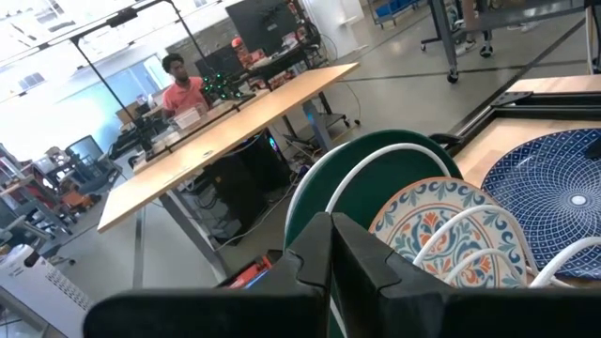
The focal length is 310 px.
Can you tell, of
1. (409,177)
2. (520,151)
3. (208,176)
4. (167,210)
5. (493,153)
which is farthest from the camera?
(208,176)

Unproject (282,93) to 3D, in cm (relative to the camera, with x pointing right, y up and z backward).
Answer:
(-15.5, 57.7, -224.0)

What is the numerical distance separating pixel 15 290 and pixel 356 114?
2910mm

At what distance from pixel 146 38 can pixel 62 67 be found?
110.3 cm

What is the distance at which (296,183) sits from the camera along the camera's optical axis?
2.660 meters

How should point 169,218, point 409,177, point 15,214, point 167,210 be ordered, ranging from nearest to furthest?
point 409,177
point 167,210
point 169,218
point 15,214

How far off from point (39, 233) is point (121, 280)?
2539 mm

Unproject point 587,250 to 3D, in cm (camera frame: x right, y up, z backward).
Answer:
(32.2, -8.9, -34.1)

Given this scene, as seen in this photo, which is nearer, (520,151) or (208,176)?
(520,151)

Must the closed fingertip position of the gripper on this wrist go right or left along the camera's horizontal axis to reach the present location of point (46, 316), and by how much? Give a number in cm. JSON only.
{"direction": "left", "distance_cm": 113.6}

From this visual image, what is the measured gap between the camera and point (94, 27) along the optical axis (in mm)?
2553

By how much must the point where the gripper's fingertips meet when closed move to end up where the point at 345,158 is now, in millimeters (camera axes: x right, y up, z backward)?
(30, 32, -183)

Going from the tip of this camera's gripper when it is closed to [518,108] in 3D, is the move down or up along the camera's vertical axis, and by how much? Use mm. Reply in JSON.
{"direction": "up", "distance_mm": 152}

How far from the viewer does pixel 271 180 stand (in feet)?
8.875

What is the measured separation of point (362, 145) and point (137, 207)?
157.5 centimetres

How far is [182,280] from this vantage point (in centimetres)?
223.3

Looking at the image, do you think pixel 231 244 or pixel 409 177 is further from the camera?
pixel 231 244

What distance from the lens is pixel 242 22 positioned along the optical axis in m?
2.597

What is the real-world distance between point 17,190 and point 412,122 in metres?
4.739

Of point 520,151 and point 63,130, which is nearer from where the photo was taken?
point 520,151

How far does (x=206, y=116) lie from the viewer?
2.512 meters

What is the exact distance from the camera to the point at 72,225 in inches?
176.05

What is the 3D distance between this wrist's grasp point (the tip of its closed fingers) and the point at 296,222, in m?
0.183

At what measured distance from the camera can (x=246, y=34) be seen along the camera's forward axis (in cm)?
265.0

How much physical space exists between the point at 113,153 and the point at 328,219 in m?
2.868

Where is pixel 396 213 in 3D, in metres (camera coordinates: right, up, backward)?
(0.090, -0.040, -0.292)

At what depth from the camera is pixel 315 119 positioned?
7.494 ft
